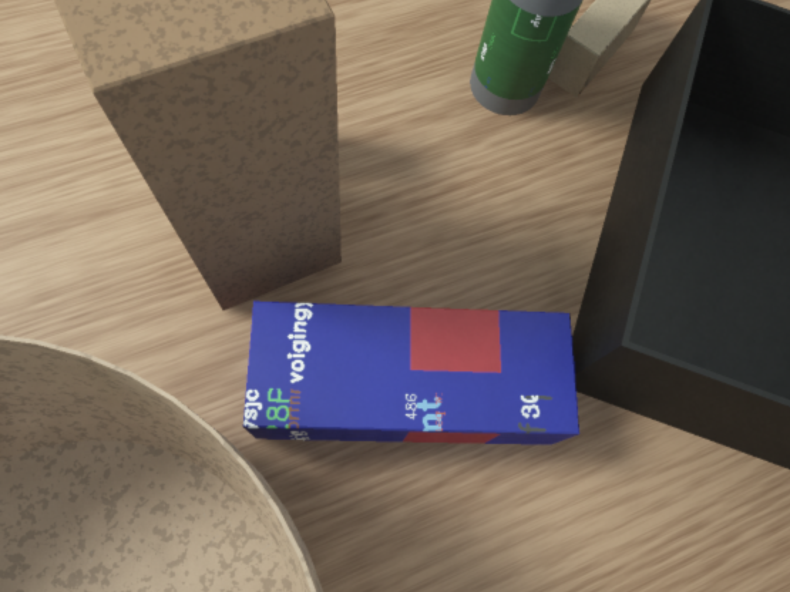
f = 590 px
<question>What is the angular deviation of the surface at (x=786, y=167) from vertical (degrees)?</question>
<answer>~90°</answer>
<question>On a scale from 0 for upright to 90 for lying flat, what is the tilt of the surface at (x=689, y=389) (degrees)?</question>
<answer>~0°</answer>
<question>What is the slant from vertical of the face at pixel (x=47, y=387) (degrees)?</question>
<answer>~8°</answer>
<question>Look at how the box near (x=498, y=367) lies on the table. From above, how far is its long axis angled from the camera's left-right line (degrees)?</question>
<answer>~1°</answer>
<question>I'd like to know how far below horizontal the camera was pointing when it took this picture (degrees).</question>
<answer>~68°</answer>
